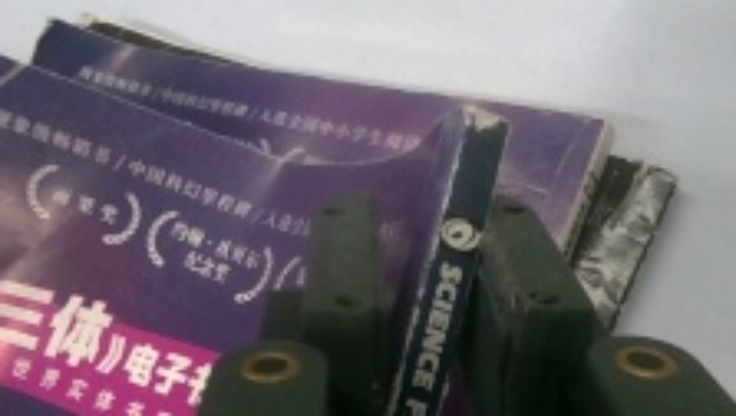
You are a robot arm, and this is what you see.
The z-distance from the camera to the surface at column 262, row 252 is 16.2 cm.
The distance from the camera to the surface at column 80, row 1 comes out to 29.2 cm.
The distance of the surface at column 529, row 18 from the surface at column 262, row 252 is about 9.1 cm.
The surface at column 529, row 18 sits 18.5 cm from the camera.
